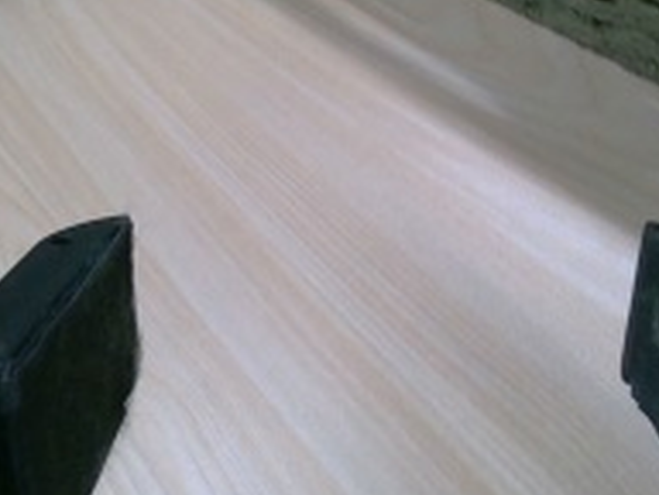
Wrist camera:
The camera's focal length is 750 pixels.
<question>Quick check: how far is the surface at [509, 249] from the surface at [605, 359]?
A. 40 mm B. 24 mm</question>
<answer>A</answer>
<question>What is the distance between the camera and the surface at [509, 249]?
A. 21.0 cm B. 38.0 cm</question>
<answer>A</answer>
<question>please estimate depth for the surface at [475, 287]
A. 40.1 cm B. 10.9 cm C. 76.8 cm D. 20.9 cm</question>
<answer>D</answer>
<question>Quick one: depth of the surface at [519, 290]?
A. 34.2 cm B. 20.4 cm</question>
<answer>B</answer>
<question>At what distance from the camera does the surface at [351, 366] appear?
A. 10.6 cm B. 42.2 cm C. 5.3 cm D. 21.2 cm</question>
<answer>D</answer>
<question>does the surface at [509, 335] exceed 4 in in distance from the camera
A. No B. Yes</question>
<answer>B</answer>
